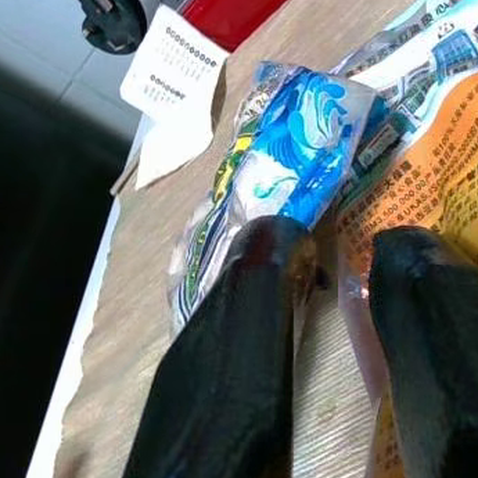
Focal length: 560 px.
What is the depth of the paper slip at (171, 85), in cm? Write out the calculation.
Physical size ≈ 10.1 cm
Opposite edges: (153, 181), (184, 20)
Apparent size = √((184 - 153)² + (181 - 20)²) = 164 px
Distance from the camera = focal length × physical size / apparent size = 560 × 10.1 / 164 = 34.5 cm
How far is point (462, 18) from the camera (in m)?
0.143
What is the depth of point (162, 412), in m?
0.061
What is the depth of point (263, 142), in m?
0.142
